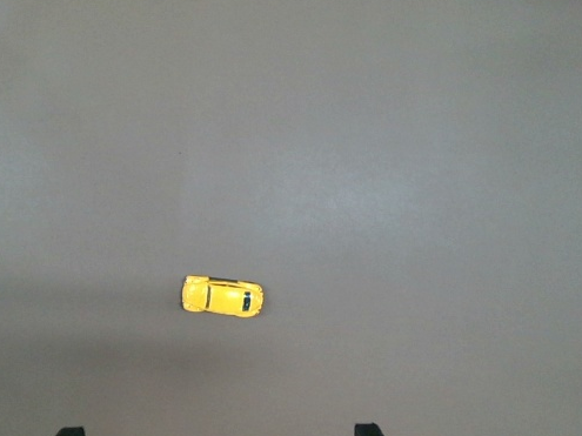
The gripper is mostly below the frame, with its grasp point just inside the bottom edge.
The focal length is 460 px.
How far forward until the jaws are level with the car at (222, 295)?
40.9 cm
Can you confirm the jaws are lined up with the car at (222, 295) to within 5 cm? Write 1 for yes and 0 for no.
1
